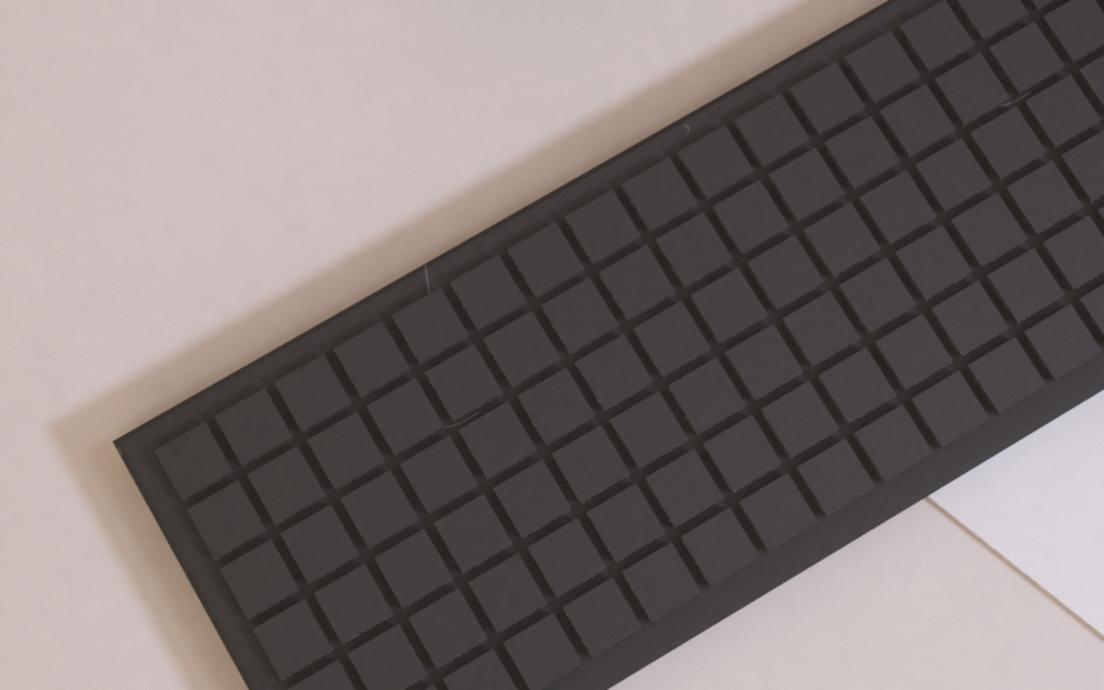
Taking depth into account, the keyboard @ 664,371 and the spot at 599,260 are 3.7 cm apart.
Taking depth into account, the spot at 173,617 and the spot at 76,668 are 3.0 cm apart.
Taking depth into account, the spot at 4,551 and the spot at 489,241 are 16.5 cm apart.
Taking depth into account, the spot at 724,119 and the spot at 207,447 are 17.5 cm apart.
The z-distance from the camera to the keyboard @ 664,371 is 50.4 cm.
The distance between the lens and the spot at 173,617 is 50.8 cm.
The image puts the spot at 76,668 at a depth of 50.5 cm.
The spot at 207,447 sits 49.8 cm from the camera.
